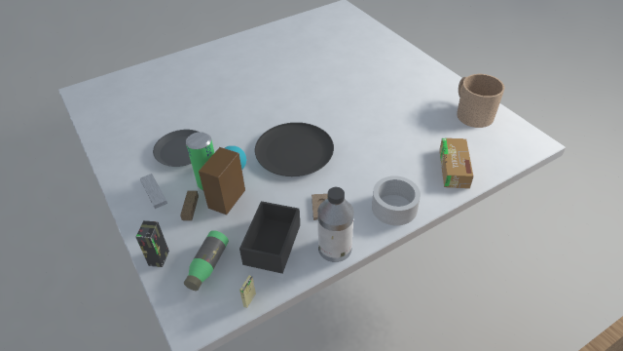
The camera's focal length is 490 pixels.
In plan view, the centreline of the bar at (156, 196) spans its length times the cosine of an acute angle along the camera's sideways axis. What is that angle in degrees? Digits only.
59
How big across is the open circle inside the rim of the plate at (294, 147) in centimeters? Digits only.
18.6
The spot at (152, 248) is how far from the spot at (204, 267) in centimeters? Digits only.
10.5
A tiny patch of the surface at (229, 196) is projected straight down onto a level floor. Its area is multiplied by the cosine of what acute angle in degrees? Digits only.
90
